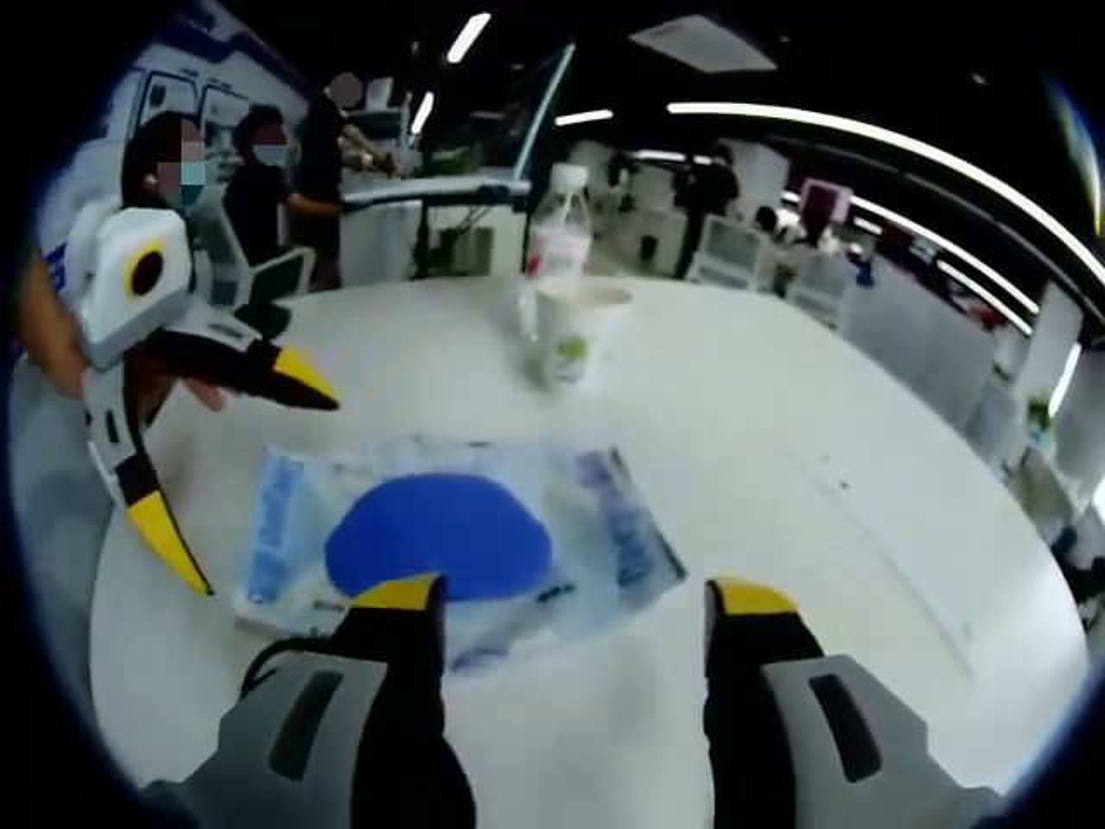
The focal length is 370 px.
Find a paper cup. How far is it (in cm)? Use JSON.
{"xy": [580, 315], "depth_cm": 24.6}
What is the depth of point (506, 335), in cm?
36.2
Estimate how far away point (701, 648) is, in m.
0.141
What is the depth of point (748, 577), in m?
0.175
